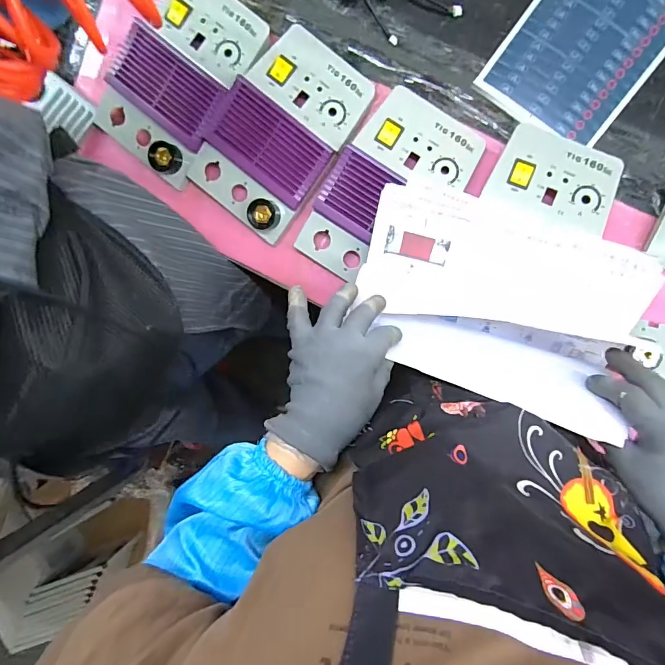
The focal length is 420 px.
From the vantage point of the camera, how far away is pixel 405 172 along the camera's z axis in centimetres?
50.6

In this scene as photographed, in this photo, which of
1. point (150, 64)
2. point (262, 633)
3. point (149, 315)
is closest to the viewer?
point (262, 633)

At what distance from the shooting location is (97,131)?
622mm

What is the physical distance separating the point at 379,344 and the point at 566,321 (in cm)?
24.1

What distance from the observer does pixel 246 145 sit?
541 millimetres

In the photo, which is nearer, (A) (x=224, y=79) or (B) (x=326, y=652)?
(B) (x=326, y=652)

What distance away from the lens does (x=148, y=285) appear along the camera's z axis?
442mm

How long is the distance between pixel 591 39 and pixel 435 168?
0.775 ft

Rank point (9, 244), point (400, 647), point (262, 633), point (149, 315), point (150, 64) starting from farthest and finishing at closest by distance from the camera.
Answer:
point (150, 64) → point (149, 315) → point (9, 244) → point (262, 633) → point (400, 647)

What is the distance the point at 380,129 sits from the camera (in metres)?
0.50

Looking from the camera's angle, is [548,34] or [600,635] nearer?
[600,635]

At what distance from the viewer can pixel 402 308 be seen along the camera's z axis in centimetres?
51.3

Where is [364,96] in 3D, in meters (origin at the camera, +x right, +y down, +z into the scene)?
(0.044, -0.296, 0.519)

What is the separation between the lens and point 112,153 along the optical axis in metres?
0.61

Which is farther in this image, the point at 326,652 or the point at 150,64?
the point at 150,64

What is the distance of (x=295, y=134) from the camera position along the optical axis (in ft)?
1.73

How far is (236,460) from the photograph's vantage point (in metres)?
0.35

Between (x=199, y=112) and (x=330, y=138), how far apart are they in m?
0.17

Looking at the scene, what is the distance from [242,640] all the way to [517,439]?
0.736 ft

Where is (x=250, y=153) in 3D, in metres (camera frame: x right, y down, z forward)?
(-0.100, -0.228, 0.540)

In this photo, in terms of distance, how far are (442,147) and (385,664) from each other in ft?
1.65

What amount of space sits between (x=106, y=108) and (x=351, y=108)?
1.142 ft

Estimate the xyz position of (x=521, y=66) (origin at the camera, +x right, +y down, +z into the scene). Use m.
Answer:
(0.234, -0.326, 0.489)
